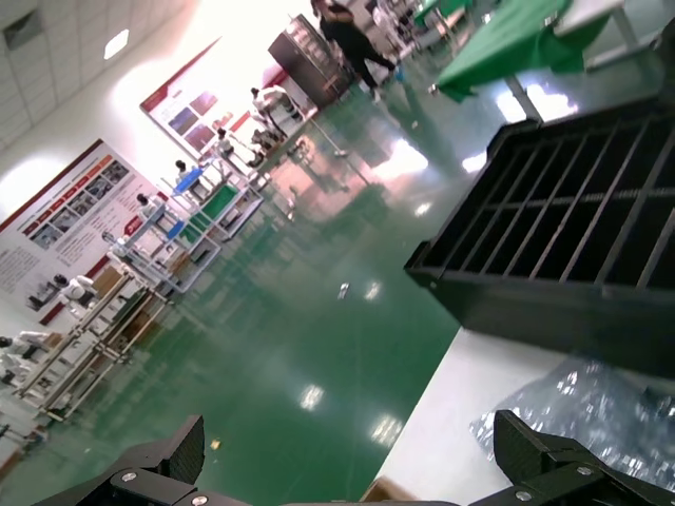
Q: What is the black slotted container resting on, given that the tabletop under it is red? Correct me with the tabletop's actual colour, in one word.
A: White
Q: For this image, determine the depth of the spot at pixel (78, 250). [feet]
A: 19.7 feet
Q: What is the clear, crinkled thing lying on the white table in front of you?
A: a plastic bag
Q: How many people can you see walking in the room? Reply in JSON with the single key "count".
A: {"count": 1}
Q: Is the packaging at (591, 416) more in the foreground than the spot at pixel (65, 371)?
A: Yes
Q: Compare the spot at pixel (32, 356) with the black container at (559, 254): which one is closer to the camera?
A: The black container at (559, 254)
